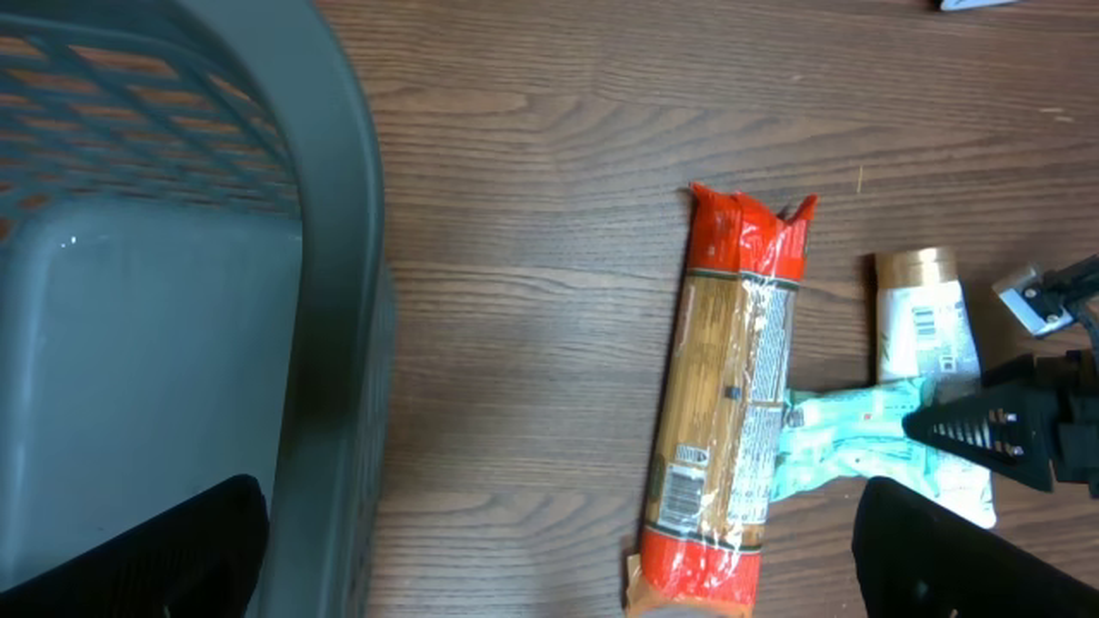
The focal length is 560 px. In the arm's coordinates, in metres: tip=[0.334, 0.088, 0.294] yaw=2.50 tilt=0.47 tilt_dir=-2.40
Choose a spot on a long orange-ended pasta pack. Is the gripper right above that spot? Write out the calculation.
Long orange-ended pasta pack: pixel (692, 567)
Going straight down, the gripper lands at: (509, 360)
Gap right in the picture ≈ 0.125 m
Gap up in the picture ≈ -0.139 m
Picture right, in the arm's axes = (cos(yaw), sin(yaw)) = (cos(2.50), sin(2.50)) = (-0.801, 0.598)
Picture up, in the arm's axes = (-sin(yaw), cos(yaw)) = (-0.598, -0.801)
Move = gap right × picture right + gap up × picture up = 0.125 × (-0.801, 0.598) + (-0.139) × (-0.598, -0.801) = (-0.017, 0.186) m
New position = tip + move = (0.334, 0.088) + (-0.017, 0.186) = (0.317, 0.274) m
Distance to move = √((-0.017)² + 0.186²) = 0.187 m
Lined up (within 0.02 m)? 0.187 ≥ 0.02, so no
